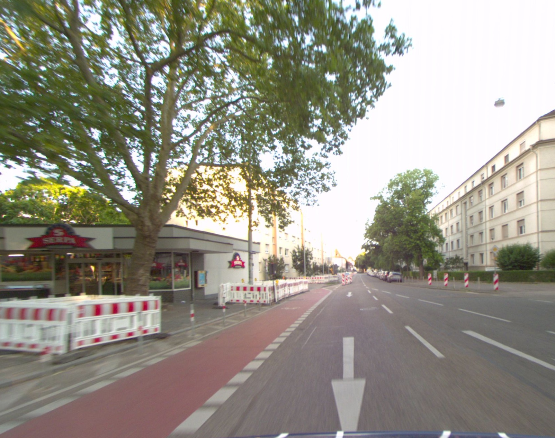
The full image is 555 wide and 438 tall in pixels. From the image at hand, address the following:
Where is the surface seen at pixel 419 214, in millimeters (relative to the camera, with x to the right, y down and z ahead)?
(20139, -895, 42281)

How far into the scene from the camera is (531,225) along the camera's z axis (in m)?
27.9

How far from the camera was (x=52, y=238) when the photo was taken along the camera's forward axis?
54.7 feet

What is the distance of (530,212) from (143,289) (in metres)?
34.3

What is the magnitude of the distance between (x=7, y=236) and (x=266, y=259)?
29.7m

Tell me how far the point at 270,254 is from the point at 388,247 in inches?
930

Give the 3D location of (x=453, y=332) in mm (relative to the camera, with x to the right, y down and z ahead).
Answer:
(4483, 2842, 7042)

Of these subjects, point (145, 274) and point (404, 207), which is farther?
point (404, 207)

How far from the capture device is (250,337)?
8.71m

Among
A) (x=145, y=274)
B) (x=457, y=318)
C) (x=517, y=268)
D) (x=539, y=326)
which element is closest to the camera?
(x=539, y=326)

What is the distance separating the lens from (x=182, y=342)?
29.3 feet

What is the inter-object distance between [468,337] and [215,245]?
14.8 meters

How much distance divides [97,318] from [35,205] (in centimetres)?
4886

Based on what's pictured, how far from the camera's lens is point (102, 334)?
9.60 meters

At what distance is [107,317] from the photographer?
7.70 meters

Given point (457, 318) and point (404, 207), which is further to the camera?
point (404, 207)

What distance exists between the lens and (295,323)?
1068 centimetres

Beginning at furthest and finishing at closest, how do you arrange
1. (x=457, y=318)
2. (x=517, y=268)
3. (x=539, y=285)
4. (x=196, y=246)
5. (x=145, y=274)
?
1. (x=517, y=268)
2. (x=539, y=285)
3. (x=196, y=246)
4. (x=145, y=274)
5. (x=457, y=318)

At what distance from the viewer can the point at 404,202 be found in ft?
152

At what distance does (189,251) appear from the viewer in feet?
58.1

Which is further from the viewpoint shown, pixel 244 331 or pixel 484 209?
pixel 484 209

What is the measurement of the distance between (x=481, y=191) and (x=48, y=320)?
48.7m

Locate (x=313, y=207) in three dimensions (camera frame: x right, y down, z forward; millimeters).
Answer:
(2565, -743, 21621)
